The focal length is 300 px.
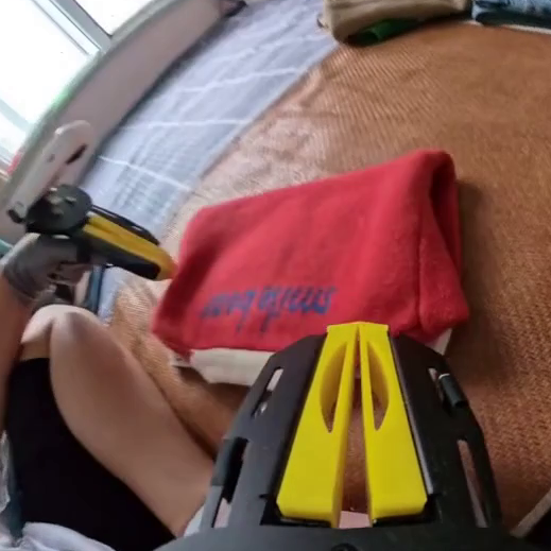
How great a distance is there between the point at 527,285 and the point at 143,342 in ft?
1.626

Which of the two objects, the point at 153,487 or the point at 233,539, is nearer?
the point at 233,539

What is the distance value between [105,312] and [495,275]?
662 millimetres

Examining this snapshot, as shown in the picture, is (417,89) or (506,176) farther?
(417,89)

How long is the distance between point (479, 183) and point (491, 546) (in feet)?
1.020

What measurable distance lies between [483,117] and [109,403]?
1.883 feet

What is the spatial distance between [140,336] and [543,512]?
0.539m

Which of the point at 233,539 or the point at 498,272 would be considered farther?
the point at 498,272

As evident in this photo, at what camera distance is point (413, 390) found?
0.244 feet

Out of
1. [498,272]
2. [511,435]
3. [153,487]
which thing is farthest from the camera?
[153,487]

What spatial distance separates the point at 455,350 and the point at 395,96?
39.5 cm

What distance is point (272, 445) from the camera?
0.068 m

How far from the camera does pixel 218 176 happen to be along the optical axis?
53.5 cm

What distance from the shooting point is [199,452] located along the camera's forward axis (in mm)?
275

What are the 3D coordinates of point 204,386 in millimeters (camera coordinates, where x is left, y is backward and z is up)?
(86, -327, -121)

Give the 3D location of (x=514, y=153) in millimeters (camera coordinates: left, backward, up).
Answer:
(-241, -241, 148)

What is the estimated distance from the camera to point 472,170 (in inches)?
10.19

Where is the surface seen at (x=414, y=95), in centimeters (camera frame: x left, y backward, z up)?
(-18.1, -37.5, 27.8)

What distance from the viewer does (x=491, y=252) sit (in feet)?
0.686

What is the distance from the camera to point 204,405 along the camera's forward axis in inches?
12.41

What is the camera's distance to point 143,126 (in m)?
1.175

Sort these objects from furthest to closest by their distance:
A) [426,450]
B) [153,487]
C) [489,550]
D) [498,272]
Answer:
[153,487] → [498,272] → [426,450] → [489,550]

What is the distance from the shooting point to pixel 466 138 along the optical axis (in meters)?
0.285
